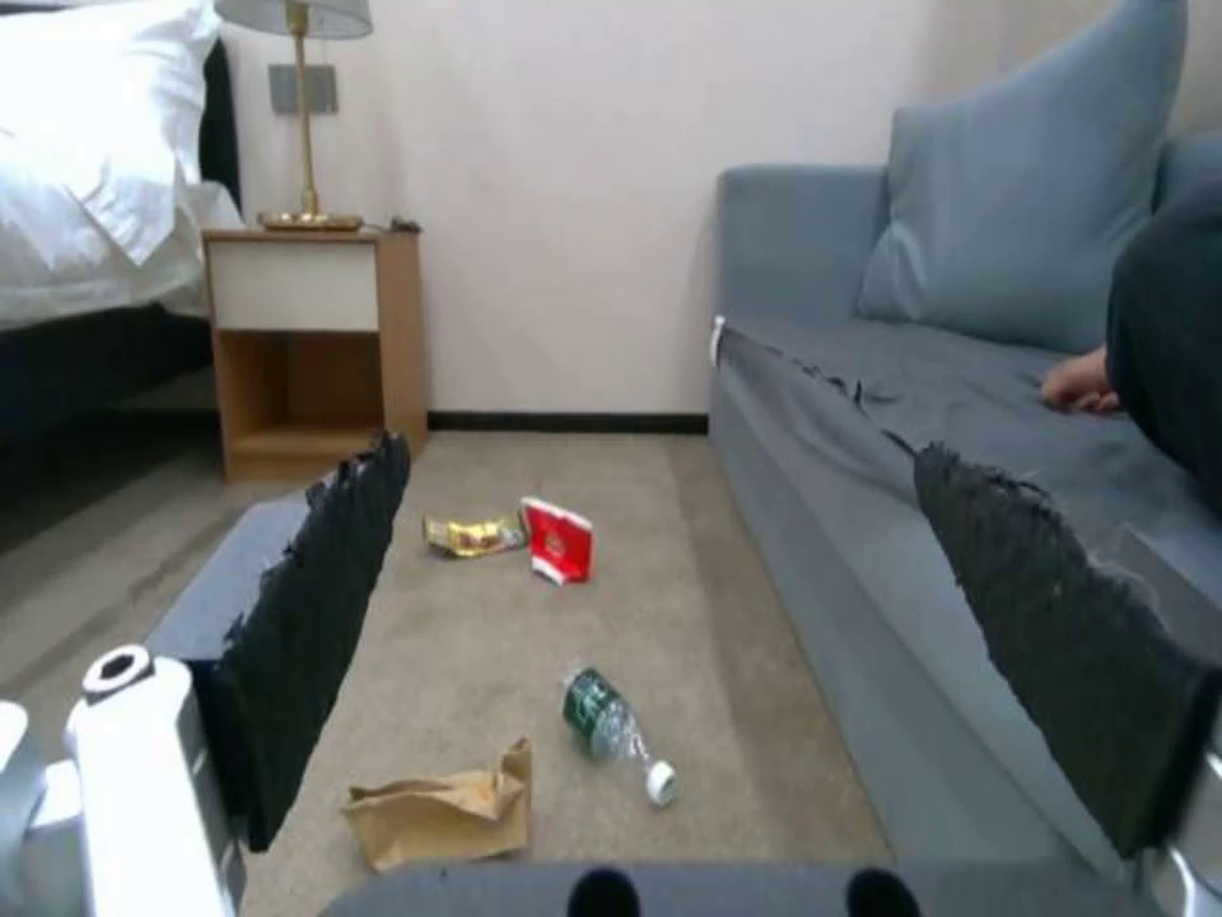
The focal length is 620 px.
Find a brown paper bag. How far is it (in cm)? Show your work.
Pixel: (472, 813)
Opposite edges: (358, 840), (530, 791)
Size in the image = sqrt((530 - 358)^2 + (840 - 791)^2) = 179 px
True size: about 17.0 cm
Depth = focal length * true size / size in the image = 620 * 17.0 / 179 = 58.9 cm
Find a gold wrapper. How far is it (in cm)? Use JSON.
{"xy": [494, 536], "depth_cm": 122.0}
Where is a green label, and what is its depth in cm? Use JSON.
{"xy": [592, 692], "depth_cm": 73.7}
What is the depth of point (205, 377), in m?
1.813
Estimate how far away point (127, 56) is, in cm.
144.4
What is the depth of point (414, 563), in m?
1.159
